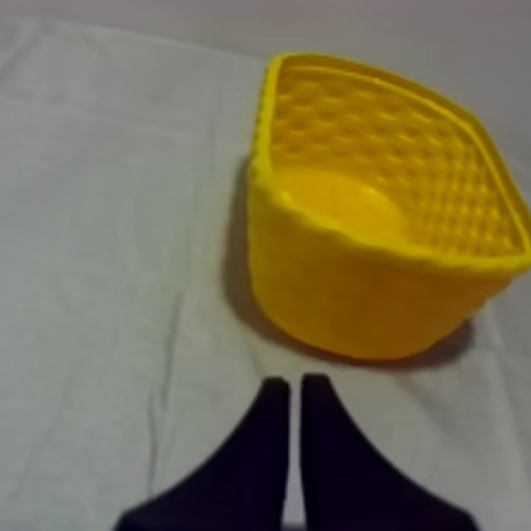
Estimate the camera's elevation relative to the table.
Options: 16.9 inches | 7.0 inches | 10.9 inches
10.9 inches

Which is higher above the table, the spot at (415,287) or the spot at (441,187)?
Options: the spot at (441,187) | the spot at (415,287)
the spot at (415,287)

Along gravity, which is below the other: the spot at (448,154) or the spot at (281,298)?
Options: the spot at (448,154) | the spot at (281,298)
the spot at (281,298)

